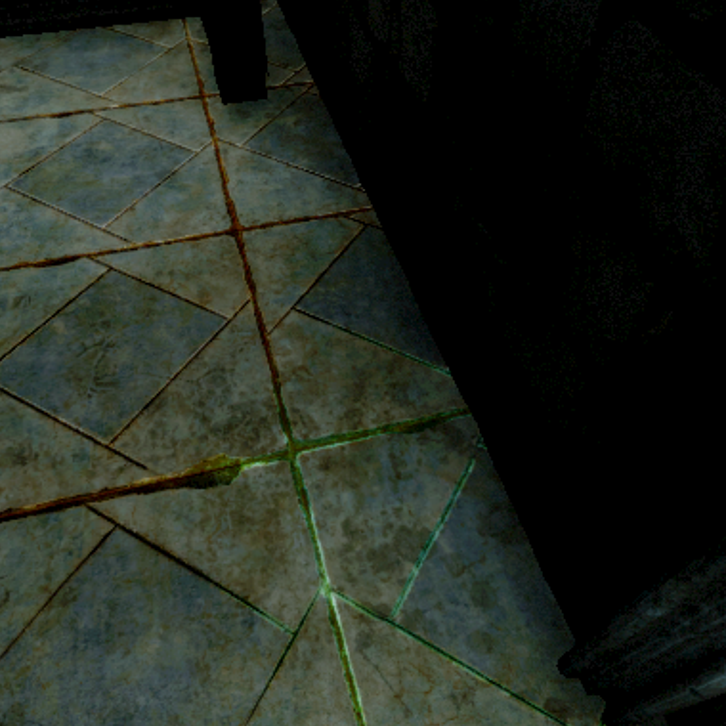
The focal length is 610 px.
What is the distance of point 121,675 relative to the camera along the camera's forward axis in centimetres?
165

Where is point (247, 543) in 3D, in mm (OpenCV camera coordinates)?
(-367, 570, 1898)

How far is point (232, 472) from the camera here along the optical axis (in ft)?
6.72

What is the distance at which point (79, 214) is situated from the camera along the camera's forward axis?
9.34ft

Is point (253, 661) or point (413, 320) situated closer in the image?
point (253, 661)

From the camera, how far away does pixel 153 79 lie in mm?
3621

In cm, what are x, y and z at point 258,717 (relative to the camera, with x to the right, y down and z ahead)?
(-28, 95, 160)

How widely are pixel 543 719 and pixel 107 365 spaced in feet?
6.12

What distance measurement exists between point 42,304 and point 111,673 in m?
1.52

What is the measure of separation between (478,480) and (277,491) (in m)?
0.68

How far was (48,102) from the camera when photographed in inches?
135

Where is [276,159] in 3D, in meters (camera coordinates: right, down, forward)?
(-0.45, -1.04, 3.16)

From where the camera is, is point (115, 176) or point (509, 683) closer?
point (509, 683)

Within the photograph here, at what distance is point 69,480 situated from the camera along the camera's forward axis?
201 cm

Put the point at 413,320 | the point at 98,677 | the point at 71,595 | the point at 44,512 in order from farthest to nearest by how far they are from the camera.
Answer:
the point at 413,320 > the point at 44,512 > the point at 71,595 > the point at 98,677

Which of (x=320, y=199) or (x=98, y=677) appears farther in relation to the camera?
(x=320, y=199)

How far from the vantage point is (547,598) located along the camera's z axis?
1832mm

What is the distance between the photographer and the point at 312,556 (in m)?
1.88

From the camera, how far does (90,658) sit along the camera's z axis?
167 centimetres

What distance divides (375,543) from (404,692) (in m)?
0.43

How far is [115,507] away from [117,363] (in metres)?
0.60

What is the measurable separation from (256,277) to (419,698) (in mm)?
1722

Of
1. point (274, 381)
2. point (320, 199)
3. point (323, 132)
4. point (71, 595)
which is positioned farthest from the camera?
point (323, 132)
